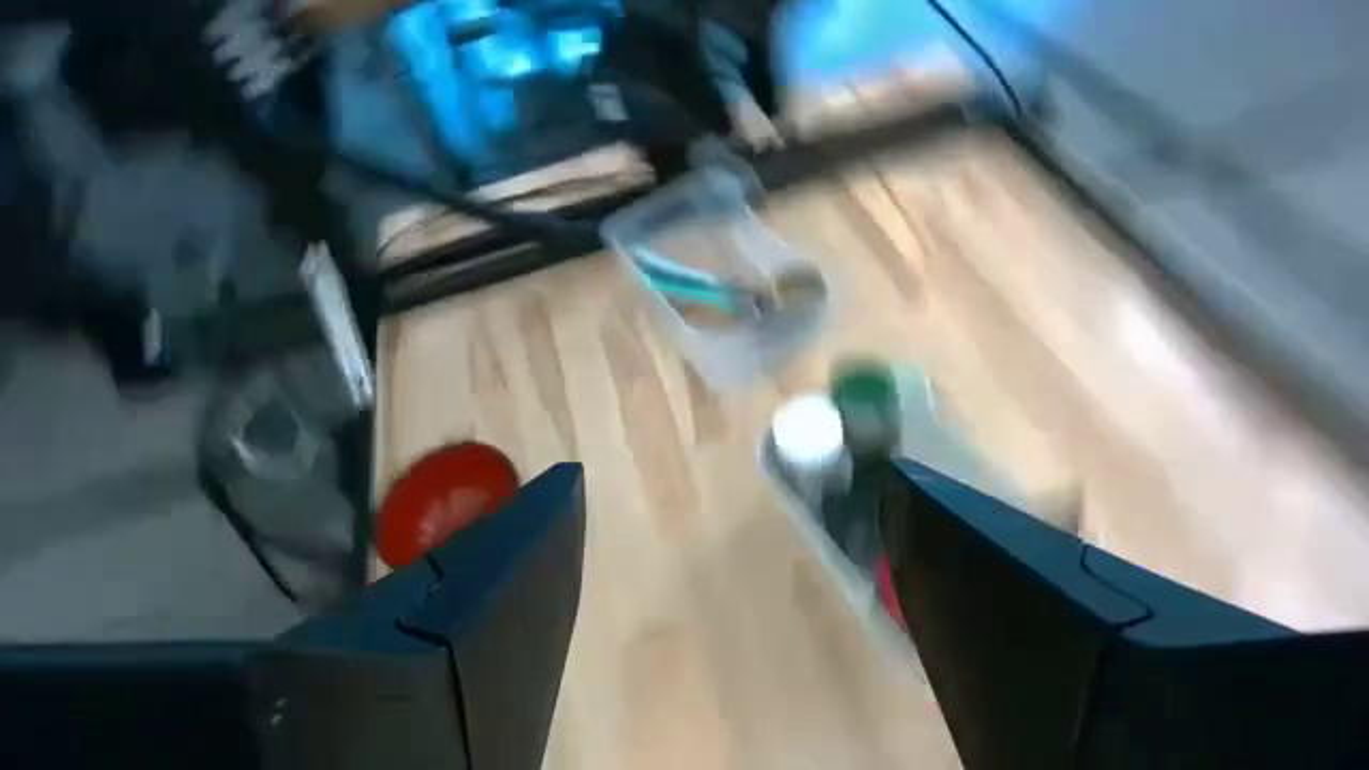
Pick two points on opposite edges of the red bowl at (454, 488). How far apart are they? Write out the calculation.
Physical span ≈ 10.9 cm
Edge pixels: (377, 534), (504, 455)
Span in the image = √((504 - 377)² + (534 - 455)²) = 150 px
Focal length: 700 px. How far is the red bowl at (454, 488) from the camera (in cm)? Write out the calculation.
Distance from the camera = focal length · physical span / span in the image = 700 · 10.9 / 150 = 50.9 cm
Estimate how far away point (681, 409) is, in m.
0.620
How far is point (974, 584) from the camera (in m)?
0.087
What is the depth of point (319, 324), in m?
0.737
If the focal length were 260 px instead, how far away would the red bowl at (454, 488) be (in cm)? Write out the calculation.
Distance from the camera = focal length · physical span / span in the image = 260 · 10.9 / 150 = 18.9 cm
